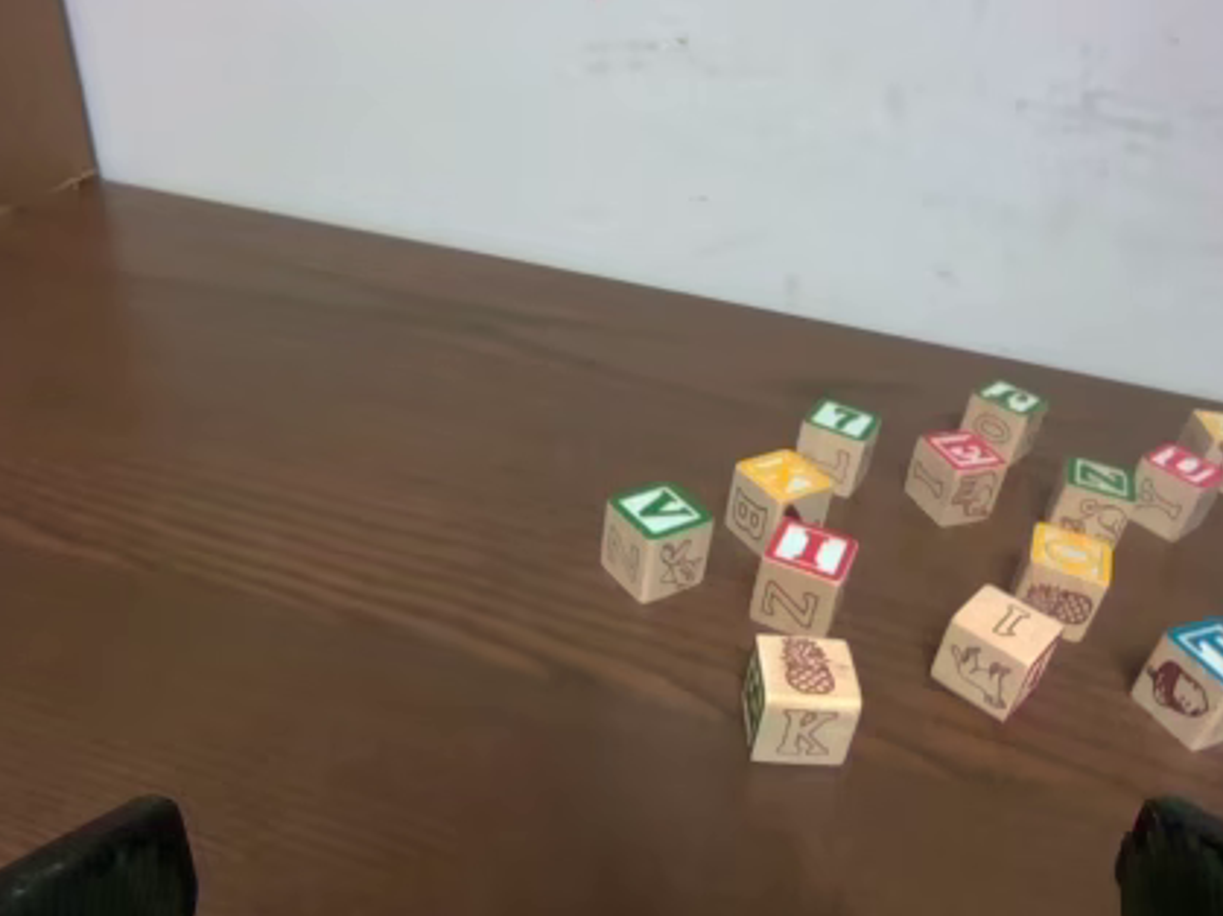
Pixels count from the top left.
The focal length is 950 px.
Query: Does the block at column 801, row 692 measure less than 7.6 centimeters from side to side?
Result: Yep.
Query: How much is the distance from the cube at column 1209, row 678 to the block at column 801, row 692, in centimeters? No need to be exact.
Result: About 14 centimeters.
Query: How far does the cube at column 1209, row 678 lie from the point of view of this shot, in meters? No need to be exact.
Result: About 0.32 meters.
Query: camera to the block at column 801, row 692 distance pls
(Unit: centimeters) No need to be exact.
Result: About 29 centimeters.
